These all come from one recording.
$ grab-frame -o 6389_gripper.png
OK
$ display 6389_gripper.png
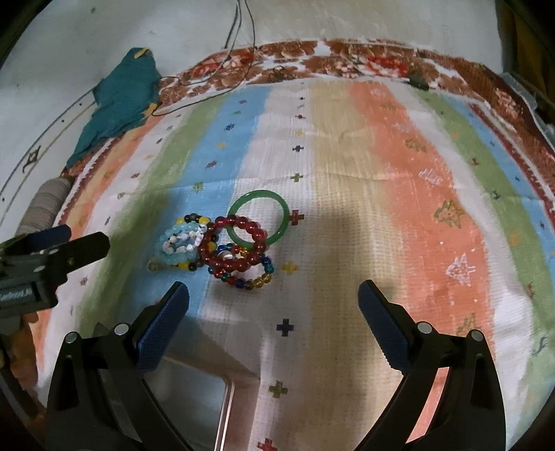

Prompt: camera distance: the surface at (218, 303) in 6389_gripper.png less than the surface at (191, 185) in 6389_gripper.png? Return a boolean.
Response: true

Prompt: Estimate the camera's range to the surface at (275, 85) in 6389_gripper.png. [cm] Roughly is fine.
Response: roughly 49 centimeters

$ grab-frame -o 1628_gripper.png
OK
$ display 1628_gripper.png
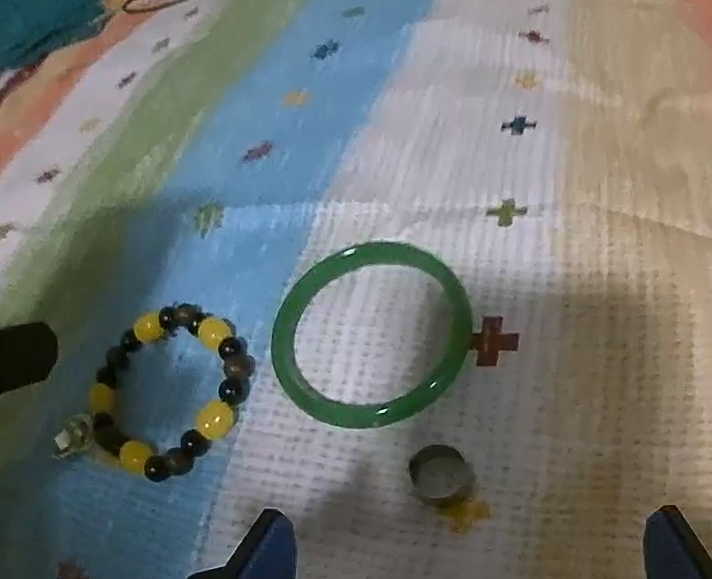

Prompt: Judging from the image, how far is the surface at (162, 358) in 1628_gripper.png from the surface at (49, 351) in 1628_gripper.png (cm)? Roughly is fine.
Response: roughly 7 centimeters

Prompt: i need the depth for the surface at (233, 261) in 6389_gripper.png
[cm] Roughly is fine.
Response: roughly 21 centimeters

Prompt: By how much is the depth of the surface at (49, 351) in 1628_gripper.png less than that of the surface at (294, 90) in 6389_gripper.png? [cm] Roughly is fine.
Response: 29 centimeters

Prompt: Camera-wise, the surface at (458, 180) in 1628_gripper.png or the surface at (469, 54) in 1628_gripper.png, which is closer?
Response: the surface at (458, 180) in 1628_gripper.png

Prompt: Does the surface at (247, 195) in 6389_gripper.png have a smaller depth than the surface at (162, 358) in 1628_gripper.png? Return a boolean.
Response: false

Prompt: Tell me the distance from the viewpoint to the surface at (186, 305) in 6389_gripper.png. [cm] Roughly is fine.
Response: roughly 10 centimeters

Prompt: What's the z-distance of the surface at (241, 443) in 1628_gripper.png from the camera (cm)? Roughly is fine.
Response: roughly 19 centimeters

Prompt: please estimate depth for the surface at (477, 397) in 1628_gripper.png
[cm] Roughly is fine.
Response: roughly 17 centimeters

